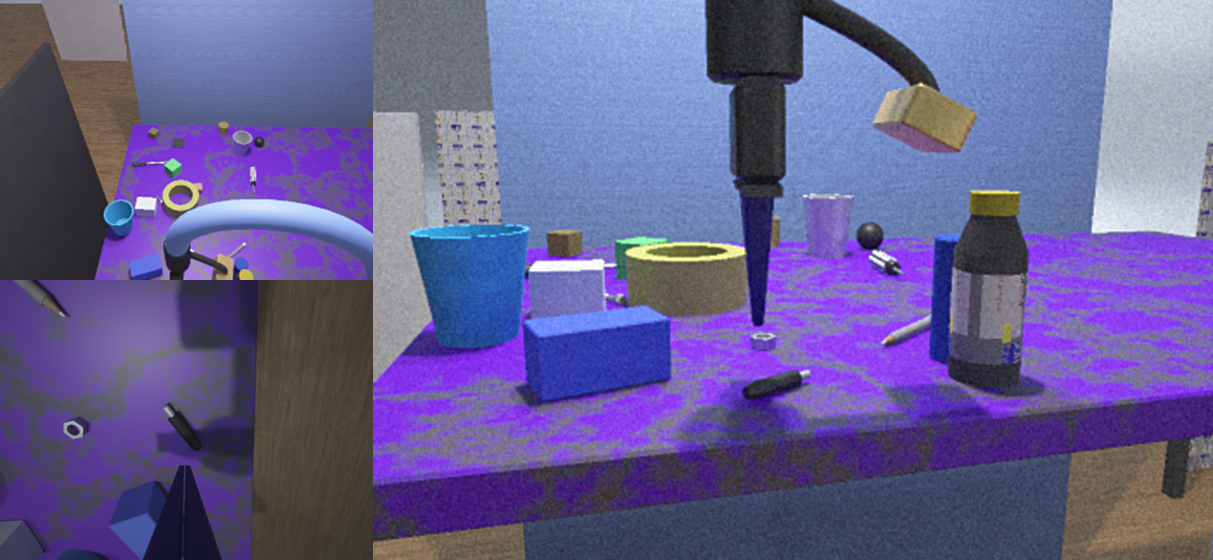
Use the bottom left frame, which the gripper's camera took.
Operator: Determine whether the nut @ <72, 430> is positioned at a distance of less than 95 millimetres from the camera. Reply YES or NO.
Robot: NO.
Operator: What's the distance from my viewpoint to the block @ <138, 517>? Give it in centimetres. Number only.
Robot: 15.9
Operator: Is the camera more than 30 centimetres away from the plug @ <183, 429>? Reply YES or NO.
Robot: NO.
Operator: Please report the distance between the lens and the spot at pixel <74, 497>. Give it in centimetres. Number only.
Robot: 20.3
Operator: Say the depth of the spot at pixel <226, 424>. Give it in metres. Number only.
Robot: 0.165
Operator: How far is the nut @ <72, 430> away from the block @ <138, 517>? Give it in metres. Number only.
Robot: 0.096
